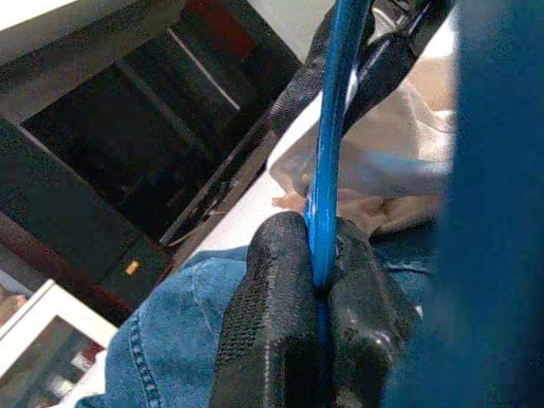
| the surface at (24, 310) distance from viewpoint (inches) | 42.7 |
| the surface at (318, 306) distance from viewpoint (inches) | 2.8 |
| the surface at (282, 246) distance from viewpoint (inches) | 2.9 |
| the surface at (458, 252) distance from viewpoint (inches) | 2.4 |
